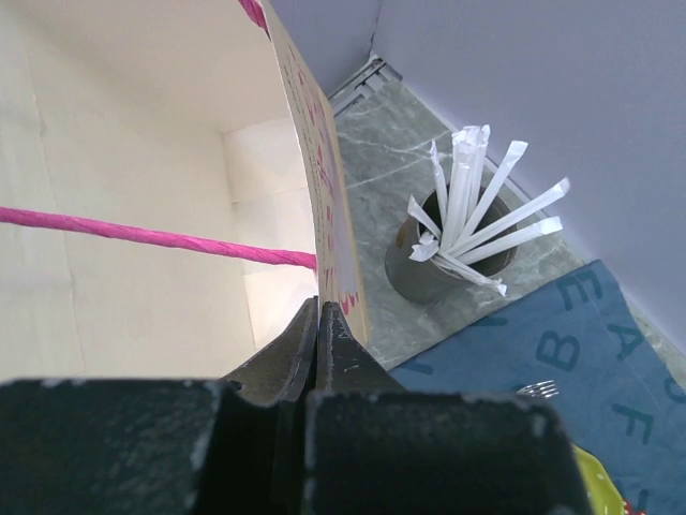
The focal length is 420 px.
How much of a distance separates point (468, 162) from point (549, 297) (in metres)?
0.278

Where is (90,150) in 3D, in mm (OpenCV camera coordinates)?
(-156, -68, 259)

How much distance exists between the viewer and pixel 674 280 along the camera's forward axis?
0.512 meters

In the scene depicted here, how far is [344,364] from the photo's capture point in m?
0.089

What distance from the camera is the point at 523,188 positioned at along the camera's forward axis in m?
0.601

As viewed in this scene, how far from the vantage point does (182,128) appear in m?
0.344

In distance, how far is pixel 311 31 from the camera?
1.533 feet

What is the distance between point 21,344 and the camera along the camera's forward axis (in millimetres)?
206

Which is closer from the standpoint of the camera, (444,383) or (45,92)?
(45,92)

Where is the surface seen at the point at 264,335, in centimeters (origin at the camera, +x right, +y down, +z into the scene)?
(-7.1, 6.8, 38.3)

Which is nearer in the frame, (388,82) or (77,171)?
(77,171)

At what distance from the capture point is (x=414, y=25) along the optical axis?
54.6 centimetres

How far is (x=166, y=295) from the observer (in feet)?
0.976

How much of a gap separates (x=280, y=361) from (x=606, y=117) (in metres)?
0.482

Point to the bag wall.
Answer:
(322,182)

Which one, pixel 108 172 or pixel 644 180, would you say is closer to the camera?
pixel 108 172

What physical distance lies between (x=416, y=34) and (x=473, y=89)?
0.347 feet

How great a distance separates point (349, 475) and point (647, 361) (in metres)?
0.688
